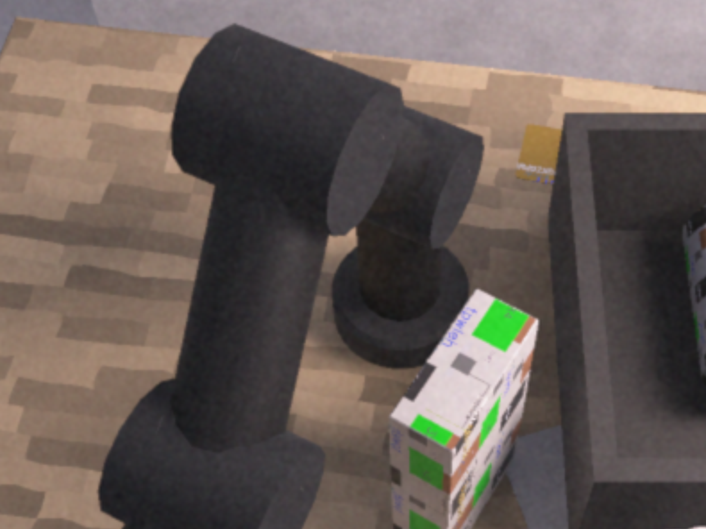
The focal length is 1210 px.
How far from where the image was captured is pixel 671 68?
1.159 meters

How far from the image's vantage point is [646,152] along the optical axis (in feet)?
2.640

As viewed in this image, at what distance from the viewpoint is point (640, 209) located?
860mm

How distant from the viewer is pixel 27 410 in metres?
0.829

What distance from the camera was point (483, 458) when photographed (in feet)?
2.256

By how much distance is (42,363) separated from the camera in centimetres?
84.8

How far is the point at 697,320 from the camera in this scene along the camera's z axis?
0.793 metres
